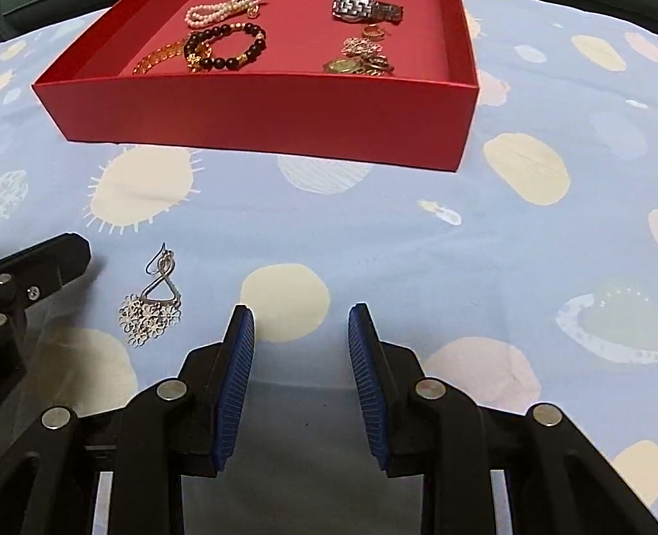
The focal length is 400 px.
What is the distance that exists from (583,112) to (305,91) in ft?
0.567

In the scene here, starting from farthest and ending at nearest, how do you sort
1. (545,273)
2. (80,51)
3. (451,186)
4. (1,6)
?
(1,6), (80,51), (451,186), (545,273)

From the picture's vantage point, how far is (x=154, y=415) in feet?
0.231

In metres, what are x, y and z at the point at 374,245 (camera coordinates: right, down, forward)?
(0.018, -0.009, 0.159)

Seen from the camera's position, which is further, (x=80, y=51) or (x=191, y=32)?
(x=191, y=32)

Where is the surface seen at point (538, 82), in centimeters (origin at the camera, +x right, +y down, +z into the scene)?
(13.6, -11.1, 20.4)

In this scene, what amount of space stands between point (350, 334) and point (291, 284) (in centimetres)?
3.6

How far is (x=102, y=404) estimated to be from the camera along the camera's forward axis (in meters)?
0.131

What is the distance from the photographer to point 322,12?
0.845 feet

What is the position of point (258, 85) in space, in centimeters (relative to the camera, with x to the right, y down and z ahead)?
(-2.9, -7.5, 14.8)

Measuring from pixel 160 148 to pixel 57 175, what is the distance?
0.074 meters

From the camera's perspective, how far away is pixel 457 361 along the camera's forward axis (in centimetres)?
13.4

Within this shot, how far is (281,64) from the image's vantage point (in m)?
0.226

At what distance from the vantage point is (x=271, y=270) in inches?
6.14

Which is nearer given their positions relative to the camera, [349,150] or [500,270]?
[500,270]

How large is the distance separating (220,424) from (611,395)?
140 millimetres

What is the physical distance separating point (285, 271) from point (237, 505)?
3.59 inches

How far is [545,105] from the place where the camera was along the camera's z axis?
19.3 cm

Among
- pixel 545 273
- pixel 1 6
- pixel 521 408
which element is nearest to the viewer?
pixel 521 408

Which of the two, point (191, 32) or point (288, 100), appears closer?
point (288, 100)

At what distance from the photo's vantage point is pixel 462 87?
0.131 metres

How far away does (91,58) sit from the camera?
0.669 ft
